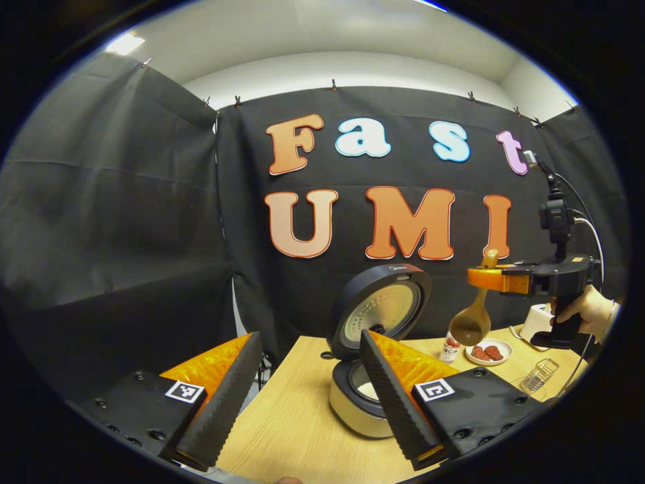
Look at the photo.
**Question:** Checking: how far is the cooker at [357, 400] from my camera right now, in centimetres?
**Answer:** 28.3 centimetres

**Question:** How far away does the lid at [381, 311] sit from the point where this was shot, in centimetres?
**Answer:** 42.3 centimetres

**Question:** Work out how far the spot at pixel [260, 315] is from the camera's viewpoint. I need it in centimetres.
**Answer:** 101.1 centimetres

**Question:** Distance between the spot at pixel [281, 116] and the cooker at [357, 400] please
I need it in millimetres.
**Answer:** 1209 millimetres

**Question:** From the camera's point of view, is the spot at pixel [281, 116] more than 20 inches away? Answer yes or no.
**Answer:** yes

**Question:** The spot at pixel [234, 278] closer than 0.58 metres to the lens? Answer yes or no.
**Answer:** no

